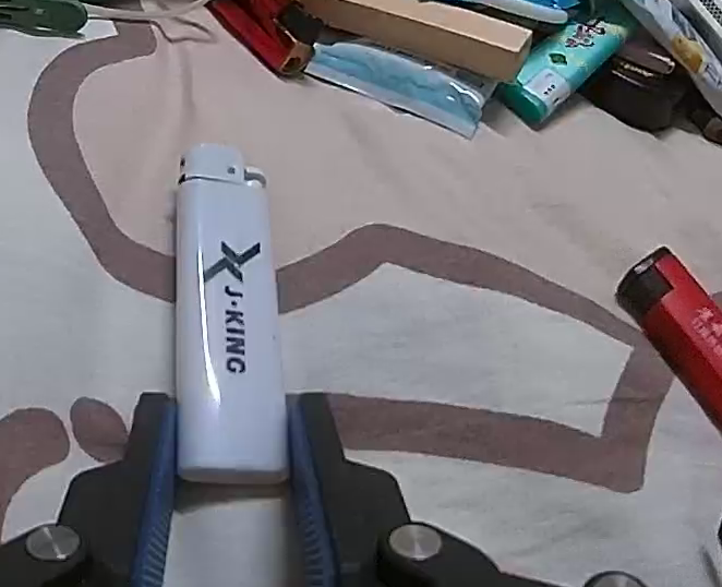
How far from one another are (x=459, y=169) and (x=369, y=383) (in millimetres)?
77

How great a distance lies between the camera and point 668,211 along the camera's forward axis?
7.61 inches

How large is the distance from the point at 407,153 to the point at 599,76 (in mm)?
105

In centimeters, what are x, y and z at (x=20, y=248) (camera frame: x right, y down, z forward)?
(-6.9, -0.9, 12.3)

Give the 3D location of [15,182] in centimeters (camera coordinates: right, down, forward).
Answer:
(-7.6, -2.4, 13.2)

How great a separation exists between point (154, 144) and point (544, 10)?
0.462 feet

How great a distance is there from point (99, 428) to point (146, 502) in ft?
0.089

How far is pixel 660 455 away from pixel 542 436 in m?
0.030

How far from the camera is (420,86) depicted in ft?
0.643

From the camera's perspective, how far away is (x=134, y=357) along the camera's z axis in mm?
118

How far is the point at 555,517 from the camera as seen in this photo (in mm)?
118

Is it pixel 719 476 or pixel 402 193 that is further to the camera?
pixel 402 193

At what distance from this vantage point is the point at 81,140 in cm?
14.6

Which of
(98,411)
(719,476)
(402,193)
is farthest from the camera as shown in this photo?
(402,193)

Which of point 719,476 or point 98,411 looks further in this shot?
point 719,476

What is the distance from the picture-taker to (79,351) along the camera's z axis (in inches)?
4.51

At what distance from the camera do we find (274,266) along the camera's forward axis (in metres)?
0.140

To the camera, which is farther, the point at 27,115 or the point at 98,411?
the point at 27,115

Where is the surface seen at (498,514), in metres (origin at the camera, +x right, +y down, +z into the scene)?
(0.026, 0.040, 0.116)

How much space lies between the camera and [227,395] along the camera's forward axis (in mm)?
113

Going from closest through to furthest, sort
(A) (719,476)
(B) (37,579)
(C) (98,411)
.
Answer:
(B) (37,579) → (C) (98,411) → (A) (719,476)

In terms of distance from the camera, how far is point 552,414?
132 millimetres

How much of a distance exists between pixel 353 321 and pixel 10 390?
0.068 meters
